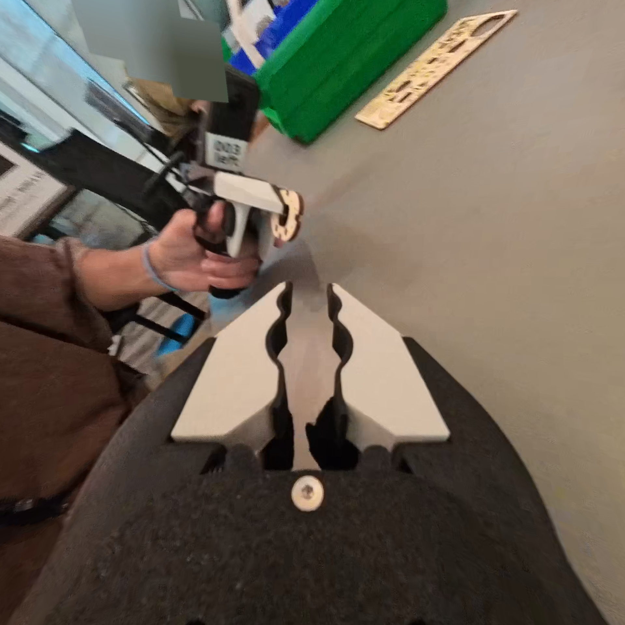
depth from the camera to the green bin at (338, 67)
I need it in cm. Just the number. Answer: 37.7
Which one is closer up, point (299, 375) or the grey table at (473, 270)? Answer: grey table at (473, 270)
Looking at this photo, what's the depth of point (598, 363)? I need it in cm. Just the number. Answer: 11.1
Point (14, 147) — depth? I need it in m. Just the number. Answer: 0.520
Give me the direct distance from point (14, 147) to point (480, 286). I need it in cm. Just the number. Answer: 84.1
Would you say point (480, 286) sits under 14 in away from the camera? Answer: yes
